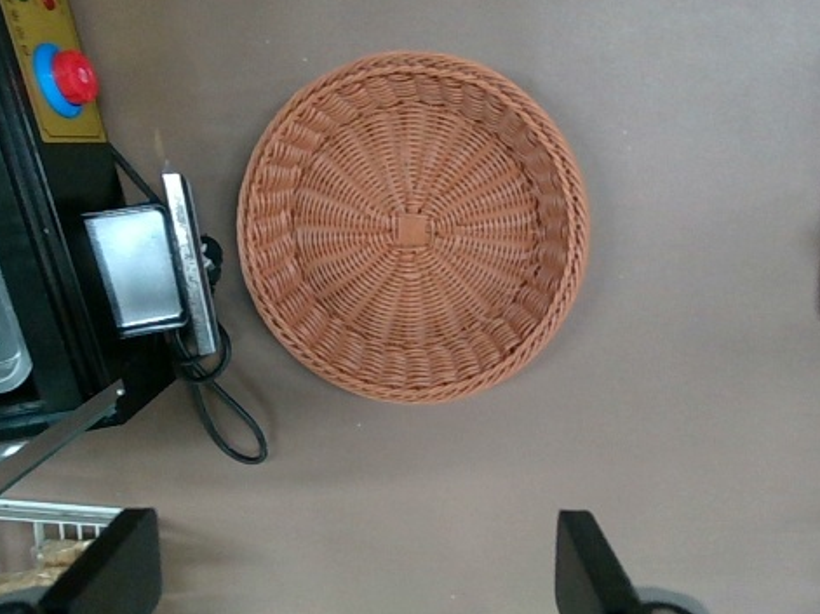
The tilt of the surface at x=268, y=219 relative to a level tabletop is 60 deg.
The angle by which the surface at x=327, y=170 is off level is 3 deg.
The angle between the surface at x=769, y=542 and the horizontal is 0 deg.
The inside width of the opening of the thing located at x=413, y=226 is 27.2 centimetres.
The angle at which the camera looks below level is 75 deg.
